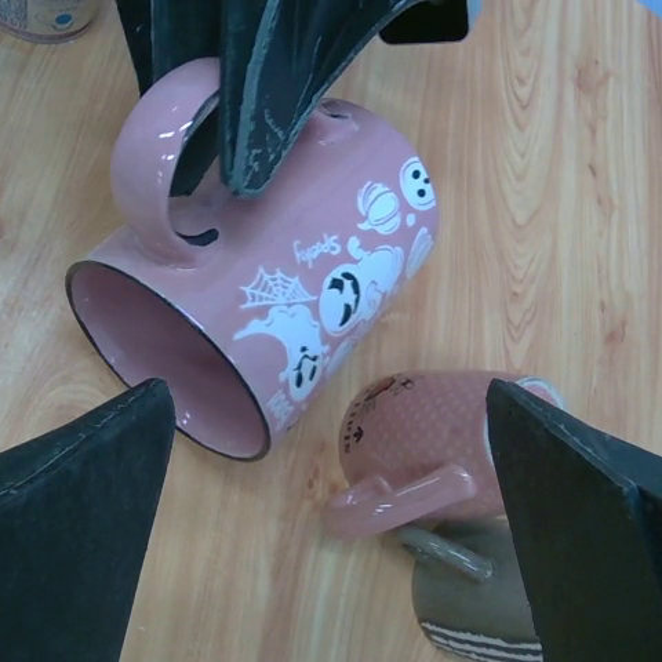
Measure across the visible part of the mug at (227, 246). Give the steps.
Real size ≈ 13.4 cm
Opposite edges: (121, 379), (345, 102)
Size in pixels = √((345 - 121)² + (379 - 102)²) = 356 px
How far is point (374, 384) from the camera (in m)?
0.282
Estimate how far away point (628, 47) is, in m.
0.451
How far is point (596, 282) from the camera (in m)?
0.380
